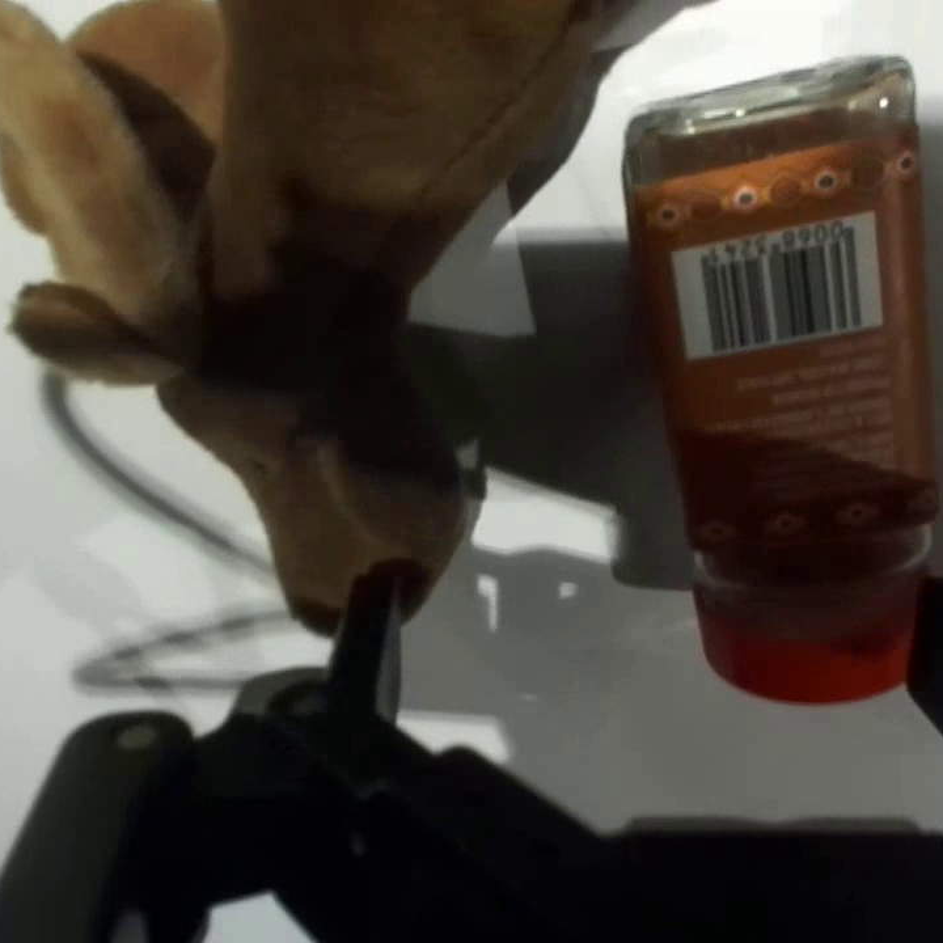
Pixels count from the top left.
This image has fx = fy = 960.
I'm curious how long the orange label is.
Roughly 62 millimeters
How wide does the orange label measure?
Roughly 41 millimeters
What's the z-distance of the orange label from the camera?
Roughly 151 millimeters
